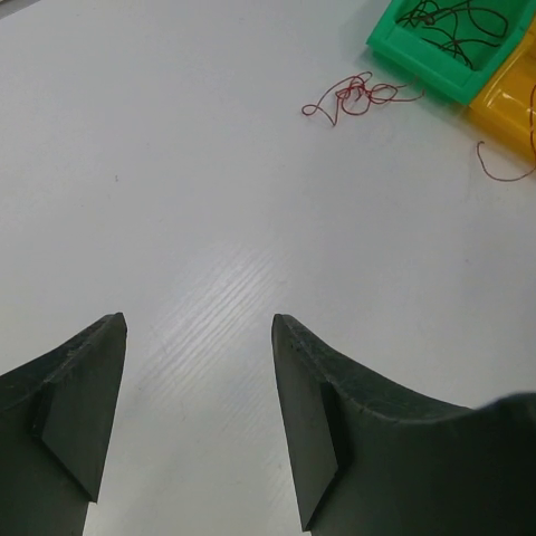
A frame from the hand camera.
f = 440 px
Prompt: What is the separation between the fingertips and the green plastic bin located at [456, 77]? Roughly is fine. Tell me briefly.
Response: 42 cm.

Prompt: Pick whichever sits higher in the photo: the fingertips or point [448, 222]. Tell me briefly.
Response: Point [448, 222] is higher in the photo.

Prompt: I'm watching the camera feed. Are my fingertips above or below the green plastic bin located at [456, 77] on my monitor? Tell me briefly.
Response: The fingertips appear below the green plastic bin located at [456, 77] in the picture.

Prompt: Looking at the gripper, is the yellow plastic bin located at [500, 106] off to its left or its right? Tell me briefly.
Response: The answer is right.

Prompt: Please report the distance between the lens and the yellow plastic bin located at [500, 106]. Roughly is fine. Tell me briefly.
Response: Close to 42 cm.

